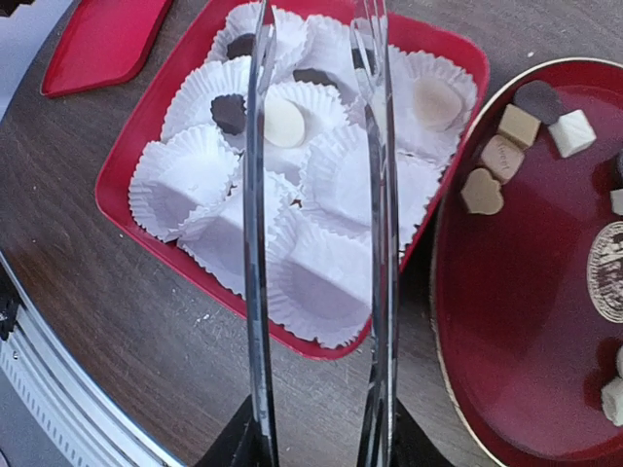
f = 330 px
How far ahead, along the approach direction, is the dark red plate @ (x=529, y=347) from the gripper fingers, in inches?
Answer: 2.5 inches
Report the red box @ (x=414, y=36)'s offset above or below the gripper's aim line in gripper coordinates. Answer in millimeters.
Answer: up 125 millimeters
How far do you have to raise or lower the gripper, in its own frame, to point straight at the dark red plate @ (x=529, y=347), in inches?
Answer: down 1.9 inches
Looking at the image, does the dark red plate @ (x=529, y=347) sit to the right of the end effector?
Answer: yes
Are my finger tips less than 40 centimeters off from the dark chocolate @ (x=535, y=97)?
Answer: yes
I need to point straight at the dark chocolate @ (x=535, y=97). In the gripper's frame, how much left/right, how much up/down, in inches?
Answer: right 5.5 inches, then up 3.9 inches
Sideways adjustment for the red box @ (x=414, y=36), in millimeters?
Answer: right 55 millimeters
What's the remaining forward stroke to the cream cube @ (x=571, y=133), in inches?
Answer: 4.4 inches
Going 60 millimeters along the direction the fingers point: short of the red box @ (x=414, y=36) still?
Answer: yes
